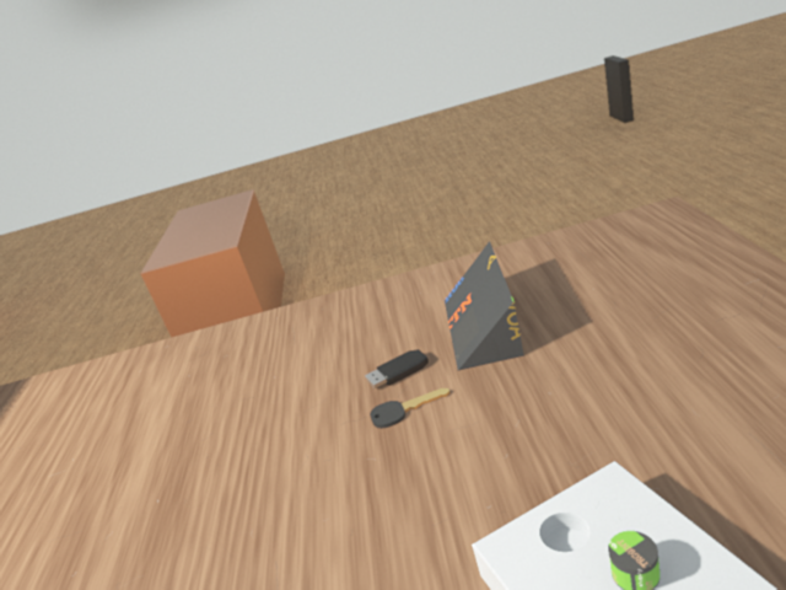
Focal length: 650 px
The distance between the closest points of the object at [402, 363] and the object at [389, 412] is 0.017 m.
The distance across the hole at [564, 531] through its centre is 0.020 m.
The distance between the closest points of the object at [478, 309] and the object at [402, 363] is 0.017 m.
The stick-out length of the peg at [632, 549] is 0.013 m.
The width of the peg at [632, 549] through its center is 0.017 m.
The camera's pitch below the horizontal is 27°.
